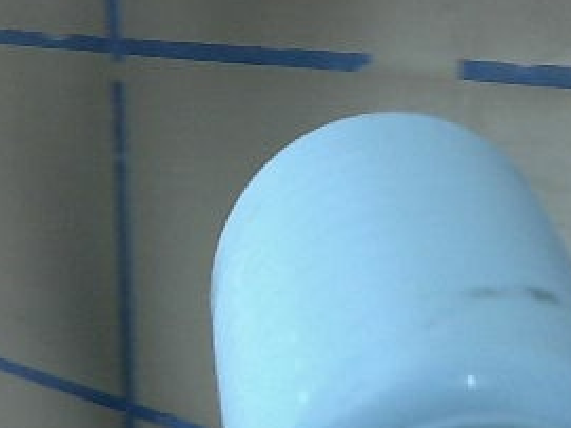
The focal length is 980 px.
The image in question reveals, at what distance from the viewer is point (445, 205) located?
157 millimetres

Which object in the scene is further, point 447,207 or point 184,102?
point 184,102

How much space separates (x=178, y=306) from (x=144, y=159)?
0.094 meters

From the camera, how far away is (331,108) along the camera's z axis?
1.722 feet

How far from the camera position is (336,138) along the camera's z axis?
0.597ft

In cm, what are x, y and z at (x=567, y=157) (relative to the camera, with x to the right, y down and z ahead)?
(13.2, -2.6, 44.9)

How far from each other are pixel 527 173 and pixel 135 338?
0.302m

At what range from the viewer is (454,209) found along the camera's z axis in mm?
156

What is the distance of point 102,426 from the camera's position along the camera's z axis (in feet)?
2.267

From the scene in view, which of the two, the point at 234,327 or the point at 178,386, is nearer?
the point at 234,327

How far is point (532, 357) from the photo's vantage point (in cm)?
12.6

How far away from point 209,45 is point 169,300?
0.166 metres

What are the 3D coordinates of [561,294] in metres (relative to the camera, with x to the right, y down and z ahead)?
(0.041, 0.012, 0.144)

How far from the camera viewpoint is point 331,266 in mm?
150

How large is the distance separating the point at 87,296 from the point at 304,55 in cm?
24.7

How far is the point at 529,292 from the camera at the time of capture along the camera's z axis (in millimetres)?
140

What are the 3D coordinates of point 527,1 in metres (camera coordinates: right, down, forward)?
(0.113, -0.099, 0.446)

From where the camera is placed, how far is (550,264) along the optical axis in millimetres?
151

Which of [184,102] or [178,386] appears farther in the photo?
[178,386]

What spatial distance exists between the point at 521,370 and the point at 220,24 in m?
0.460

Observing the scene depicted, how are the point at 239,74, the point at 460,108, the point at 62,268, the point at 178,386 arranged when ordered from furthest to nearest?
1. the point at 62,268
2. the point at 178,386
3. the point at 239,74
4. the point at 460,108

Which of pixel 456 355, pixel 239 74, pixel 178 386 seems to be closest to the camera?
pixel 456 355
